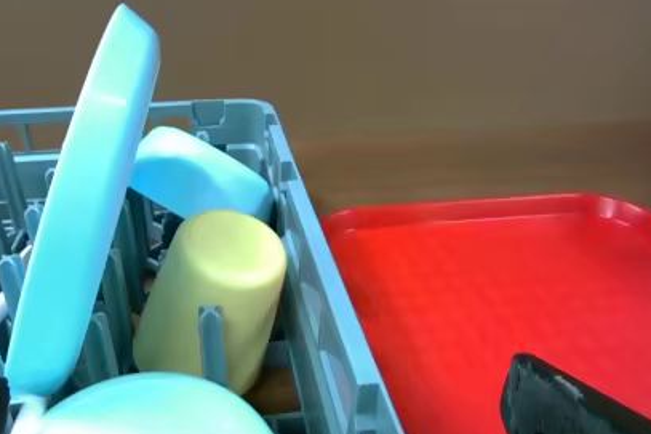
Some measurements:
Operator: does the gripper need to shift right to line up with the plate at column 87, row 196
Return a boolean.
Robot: false
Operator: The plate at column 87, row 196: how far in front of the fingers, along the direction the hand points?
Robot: About 8.7 centimetres, forward only.
